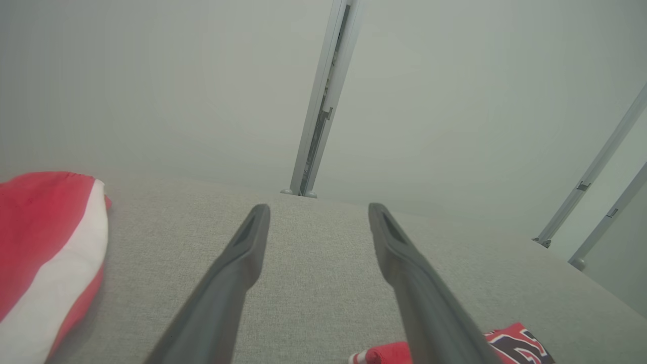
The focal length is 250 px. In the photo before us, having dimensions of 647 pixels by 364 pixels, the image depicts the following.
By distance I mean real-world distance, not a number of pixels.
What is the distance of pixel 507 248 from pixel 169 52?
81.7 cm

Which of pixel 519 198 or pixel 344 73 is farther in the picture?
pixel 519 198

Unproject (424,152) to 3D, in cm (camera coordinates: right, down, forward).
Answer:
(31.3, -12.8, 75.5)

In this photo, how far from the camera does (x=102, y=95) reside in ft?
1.809

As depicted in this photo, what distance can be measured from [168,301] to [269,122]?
1.698ft

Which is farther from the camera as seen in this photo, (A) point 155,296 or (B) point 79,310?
(A) point 155,296

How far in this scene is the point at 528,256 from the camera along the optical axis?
469mm

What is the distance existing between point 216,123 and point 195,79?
0.107 meters

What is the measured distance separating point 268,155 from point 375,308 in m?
0.524

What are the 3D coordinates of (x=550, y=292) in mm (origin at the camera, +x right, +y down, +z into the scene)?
(349, 151, 364)

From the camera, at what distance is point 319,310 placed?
0.229 meters

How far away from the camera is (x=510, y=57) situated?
66.0cm

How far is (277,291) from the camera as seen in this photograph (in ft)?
0.771

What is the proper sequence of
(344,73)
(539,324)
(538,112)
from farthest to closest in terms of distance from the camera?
1. (538,112)
2. (344,73)
3. (539,324)

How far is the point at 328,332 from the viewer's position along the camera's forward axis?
0.695 ft

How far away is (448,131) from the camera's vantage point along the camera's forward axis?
73.5 cm

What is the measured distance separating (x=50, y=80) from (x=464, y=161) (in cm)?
111.0

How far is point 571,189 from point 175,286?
51.28 inches

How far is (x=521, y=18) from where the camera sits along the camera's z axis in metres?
0.618

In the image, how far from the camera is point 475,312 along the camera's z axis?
0.914ft

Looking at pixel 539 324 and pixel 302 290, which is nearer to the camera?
pixel 302 290

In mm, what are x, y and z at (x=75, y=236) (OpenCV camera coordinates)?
(-221, 38, 212)

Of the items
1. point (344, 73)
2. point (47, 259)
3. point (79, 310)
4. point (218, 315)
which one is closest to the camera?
point (218, 315)
